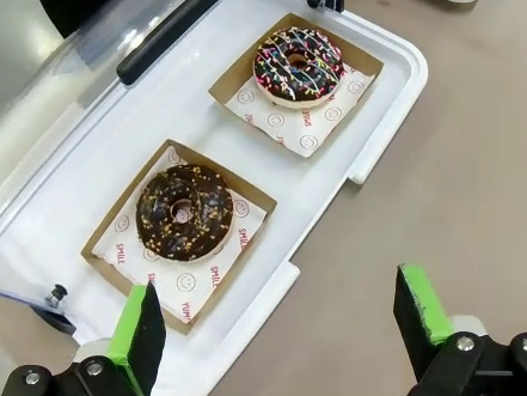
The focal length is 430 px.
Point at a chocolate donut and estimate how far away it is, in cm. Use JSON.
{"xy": [194, 184], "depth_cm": 38.7}
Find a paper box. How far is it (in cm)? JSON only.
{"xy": [300, 131], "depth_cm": 43.0}
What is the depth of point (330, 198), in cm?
39.8
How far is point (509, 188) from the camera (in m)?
0.414
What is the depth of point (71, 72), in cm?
29.5
